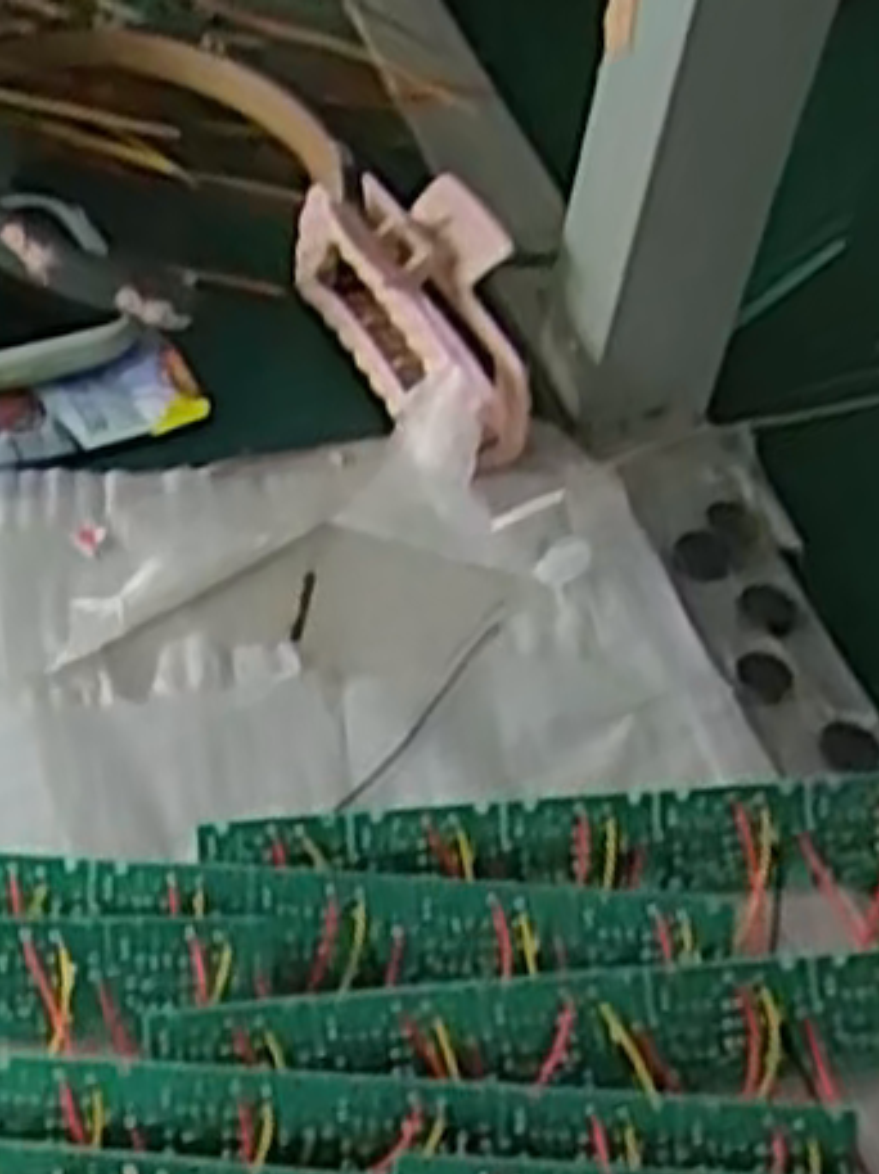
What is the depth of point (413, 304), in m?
0.517
